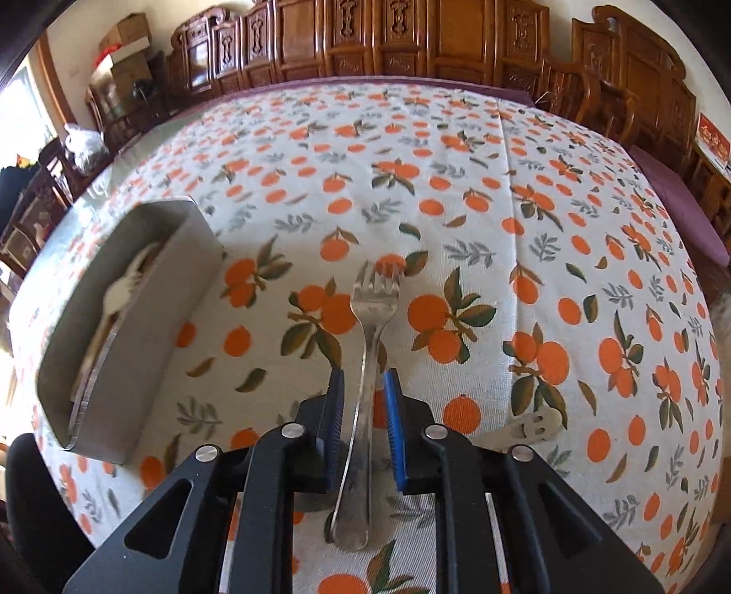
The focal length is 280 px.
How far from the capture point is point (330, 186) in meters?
0.243

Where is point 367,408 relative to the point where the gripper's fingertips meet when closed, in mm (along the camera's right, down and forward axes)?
(1, 15, 11)

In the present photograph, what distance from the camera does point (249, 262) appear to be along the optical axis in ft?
0.666

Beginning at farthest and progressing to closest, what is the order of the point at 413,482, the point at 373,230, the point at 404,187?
the point at 404,187 → the point at 373,230 → the point at 413,482

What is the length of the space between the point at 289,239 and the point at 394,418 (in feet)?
0.543

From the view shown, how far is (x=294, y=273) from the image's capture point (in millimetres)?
193

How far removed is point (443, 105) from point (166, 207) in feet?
1.369

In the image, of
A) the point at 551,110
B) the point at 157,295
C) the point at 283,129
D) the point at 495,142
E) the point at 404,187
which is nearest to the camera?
the point at 157,295

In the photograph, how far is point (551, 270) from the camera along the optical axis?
175mm

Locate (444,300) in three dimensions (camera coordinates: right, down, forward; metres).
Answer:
(0.050, -0.005, 0.170)

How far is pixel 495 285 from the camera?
0.172m

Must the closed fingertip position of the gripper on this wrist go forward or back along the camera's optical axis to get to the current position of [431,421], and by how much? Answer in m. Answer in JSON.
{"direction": "back", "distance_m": 0.039}

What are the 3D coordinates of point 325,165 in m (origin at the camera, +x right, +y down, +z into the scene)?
(-0.040, -0.149, 0.265)

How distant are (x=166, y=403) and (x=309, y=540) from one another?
126 millimetres

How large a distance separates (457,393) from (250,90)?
1542 millimetres

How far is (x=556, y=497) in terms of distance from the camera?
0.047 meters

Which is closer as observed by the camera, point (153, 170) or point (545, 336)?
point (545, 336)

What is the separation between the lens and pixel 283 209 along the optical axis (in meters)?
0.232

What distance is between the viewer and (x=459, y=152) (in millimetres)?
264

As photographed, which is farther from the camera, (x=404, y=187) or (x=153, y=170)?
(x=153, y=170)

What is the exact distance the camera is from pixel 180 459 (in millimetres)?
129

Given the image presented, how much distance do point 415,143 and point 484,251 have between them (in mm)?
175

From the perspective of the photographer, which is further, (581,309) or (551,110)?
(551,110)

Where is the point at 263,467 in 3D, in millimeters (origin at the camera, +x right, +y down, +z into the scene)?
(-26, 41, 61)

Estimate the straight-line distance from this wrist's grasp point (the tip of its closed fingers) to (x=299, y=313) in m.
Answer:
0.070

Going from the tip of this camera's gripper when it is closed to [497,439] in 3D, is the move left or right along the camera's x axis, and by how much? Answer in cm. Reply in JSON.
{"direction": "right", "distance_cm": 6.9}

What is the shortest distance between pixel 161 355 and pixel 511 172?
1.160 feet
